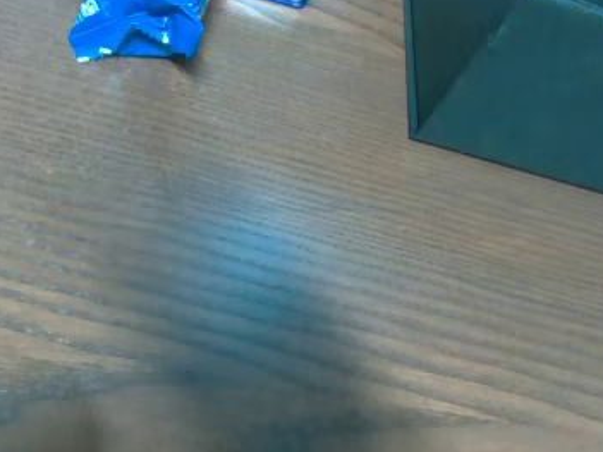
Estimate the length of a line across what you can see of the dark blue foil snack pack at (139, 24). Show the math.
Physical span ≈ 5.2 cm
Edge pixels: (74, 24), (201, 24)
Span in pixels = 201 - 74 = 127 px
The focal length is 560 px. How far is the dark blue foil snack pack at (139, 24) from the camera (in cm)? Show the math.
Distance = focal length × physical span / span in pixels = 560 × 5.2 / 127 = 22.9 cm
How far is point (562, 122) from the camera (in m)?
0.235
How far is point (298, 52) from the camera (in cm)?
26.3
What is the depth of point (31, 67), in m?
0.222
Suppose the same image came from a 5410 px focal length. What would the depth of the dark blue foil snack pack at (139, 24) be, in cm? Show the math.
Distance = focal length × physical span / span in pixels = 5410 × 5.2 / 127 = 221.5 cm
